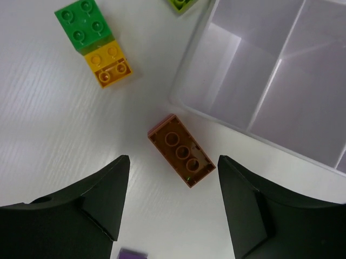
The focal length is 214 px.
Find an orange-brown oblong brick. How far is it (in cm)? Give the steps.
Location: (181, 151)
Edges: (168, 161), (194, 140)
Span in pixels = √((194 - 168)² + (161 - 140)²) = 33 px
True span ≈ 3.1 cm
Depth = focal length × true span / span in pixels = 214 × 3.1 / 33 = 20.1 cm
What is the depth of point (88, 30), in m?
0.16
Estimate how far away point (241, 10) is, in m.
0.17
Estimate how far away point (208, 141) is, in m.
0.23
